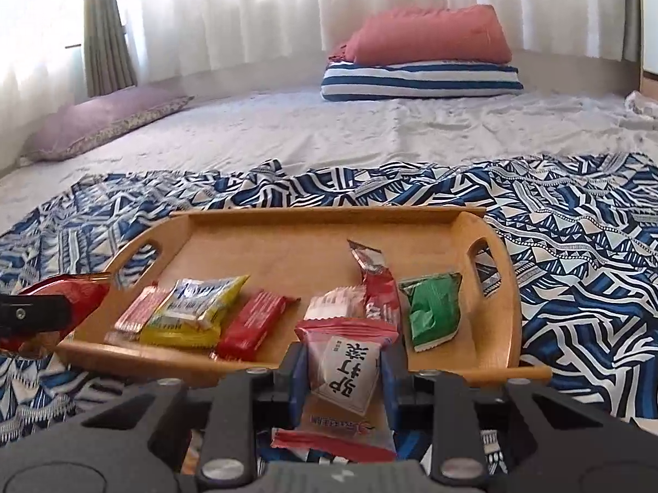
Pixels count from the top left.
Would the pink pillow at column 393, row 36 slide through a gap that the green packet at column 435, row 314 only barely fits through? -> No.
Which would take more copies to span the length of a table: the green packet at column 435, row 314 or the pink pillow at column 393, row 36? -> The green packet.
